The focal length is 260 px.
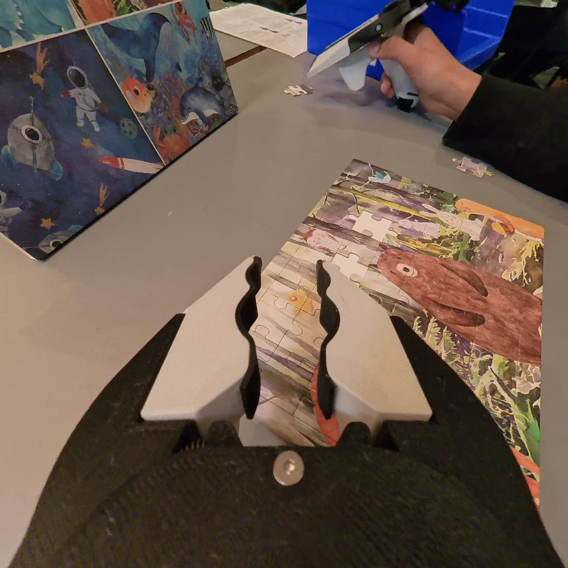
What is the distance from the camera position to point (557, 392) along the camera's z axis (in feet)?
0.566

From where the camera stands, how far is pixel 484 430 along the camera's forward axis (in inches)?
2.28

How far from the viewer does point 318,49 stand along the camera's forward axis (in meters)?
0.500

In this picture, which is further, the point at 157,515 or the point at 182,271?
the point at 182,271

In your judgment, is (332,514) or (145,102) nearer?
(332,514)

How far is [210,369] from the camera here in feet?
0.244

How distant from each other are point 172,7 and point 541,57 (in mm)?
1907

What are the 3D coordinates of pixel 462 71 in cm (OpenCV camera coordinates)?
(21.2, -25.2, 30.7)

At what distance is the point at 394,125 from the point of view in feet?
1.221

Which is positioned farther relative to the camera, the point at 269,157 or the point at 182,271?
the point at 269,157

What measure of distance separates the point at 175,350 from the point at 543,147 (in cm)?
40.7

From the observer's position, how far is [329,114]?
0.381 m

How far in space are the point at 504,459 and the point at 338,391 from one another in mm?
37

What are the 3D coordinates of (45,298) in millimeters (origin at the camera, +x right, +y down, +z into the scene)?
(-176, 11, 201)

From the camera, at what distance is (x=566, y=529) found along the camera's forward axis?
133 mm

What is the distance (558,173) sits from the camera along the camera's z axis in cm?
27.7

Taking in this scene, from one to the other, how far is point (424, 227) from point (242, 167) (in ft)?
0.681

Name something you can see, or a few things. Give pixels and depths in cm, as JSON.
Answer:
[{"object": "grey table", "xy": [217, 196], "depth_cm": 27.2}, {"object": "black sleeve", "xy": [538, 139], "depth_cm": 27.7}, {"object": "mostly assembled jigsaw puzzle", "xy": [420, 298], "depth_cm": 21.1}, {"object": "puzzle box", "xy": [82, 112], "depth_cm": 22.2}]
